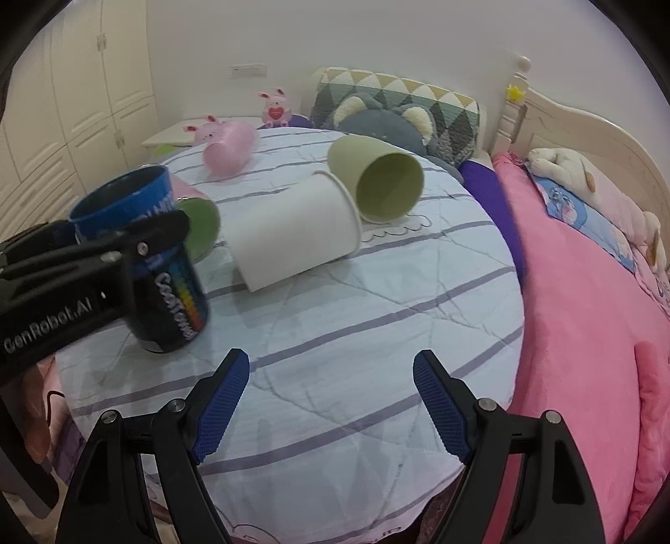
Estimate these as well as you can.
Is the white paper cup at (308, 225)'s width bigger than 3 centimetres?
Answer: Yes.
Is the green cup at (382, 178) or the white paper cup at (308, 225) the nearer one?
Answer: white paper cup
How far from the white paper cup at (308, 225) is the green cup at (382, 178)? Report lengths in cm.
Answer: 13.2
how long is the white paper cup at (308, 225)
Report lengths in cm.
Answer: 8.5
